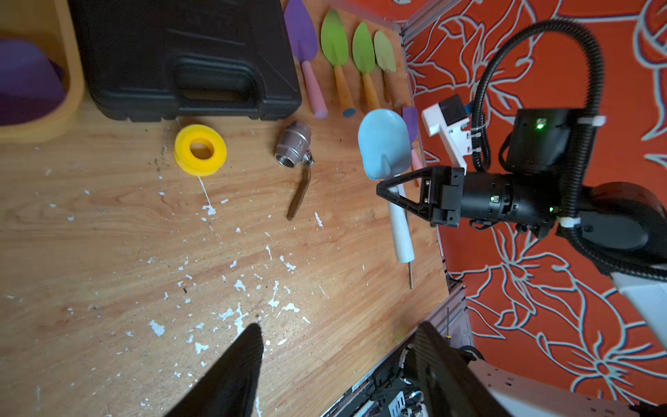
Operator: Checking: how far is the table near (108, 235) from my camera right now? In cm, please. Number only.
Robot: 25.6
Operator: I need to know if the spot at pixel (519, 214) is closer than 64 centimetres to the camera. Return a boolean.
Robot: true
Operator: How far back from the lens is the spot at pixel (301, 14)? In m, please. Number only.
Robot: 0.432
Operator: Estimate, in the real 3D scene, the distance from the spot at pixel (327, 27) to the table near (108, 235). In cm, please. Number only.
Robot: 48.5
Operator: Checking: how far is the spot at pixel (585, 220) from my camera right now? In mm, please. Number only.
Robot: 237
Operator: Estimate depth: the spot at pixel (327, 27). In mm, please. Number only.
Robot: 474
